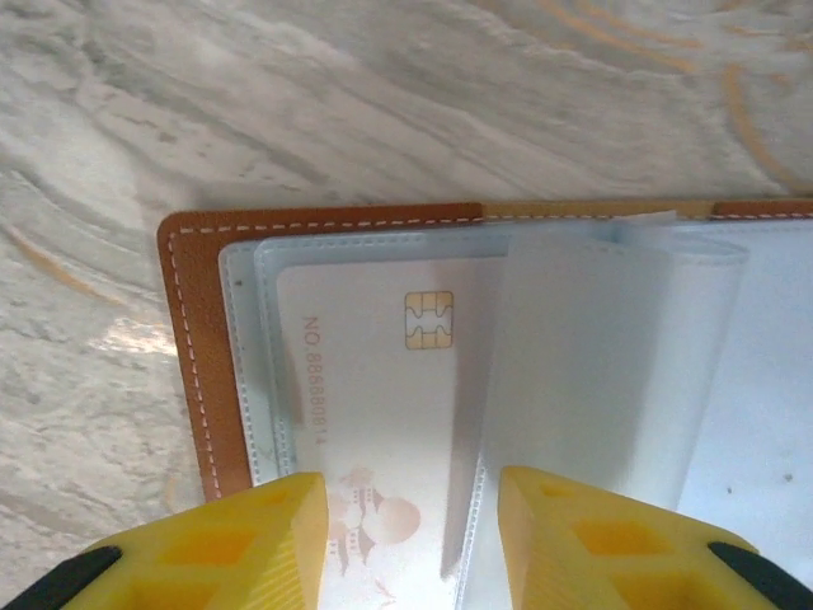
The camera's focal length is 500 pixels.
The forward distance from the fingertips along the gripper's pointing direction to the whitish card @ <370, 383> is 1 centimetre.
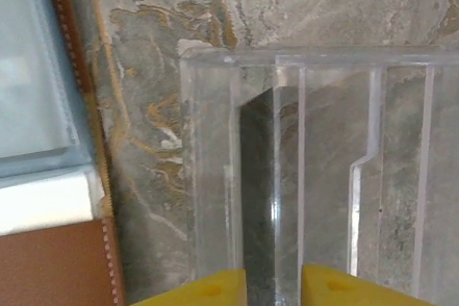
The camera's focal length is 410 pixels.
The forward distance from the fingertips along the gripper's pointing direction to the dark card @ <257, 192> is 6 centimetres.
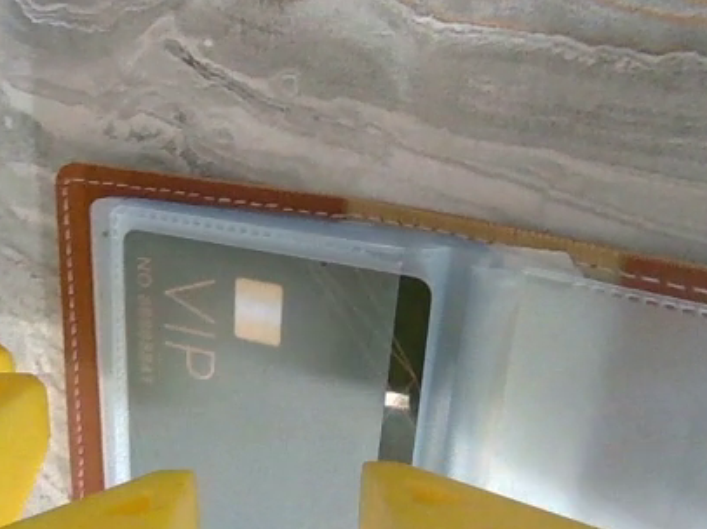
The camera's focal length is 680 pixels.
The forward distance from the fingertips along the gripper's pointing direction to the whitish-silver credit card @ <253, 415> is 3 centimetres.
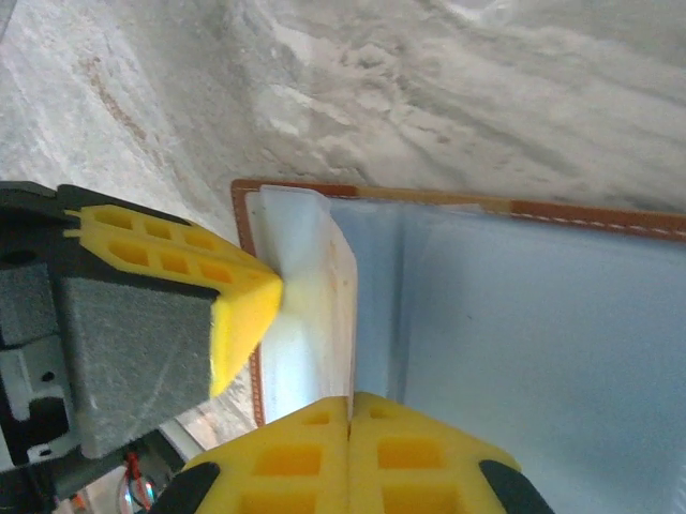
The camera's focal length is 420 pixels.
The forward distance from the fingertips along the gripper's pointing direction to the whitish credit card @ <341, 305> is 3 centimetres.
